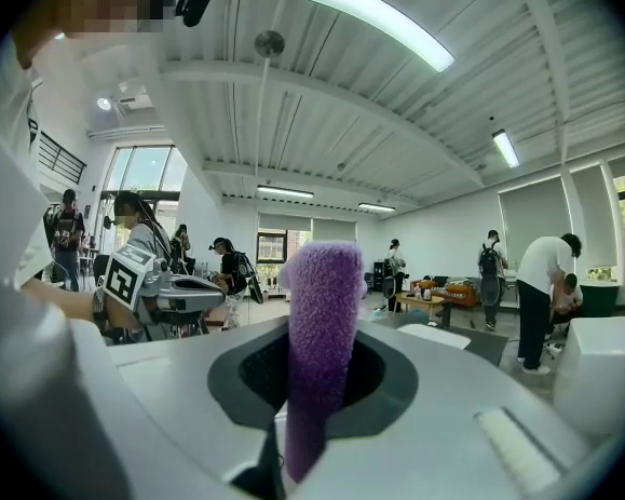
closer to viewer the spot at column 350, row 123 vs the spot at column 203, row 223: the spot at column 350, row 123
nearer item, the spot at column 253, row 306 vs the spot at column 311, row 365: the spot at column 311, row 365
sensor-to-spot at column 452, row 260 distance: 3.5 metres
the spot at column 233, row 153-the spot at column 382, row 113 closer to camera: the spot at column 382, row 113
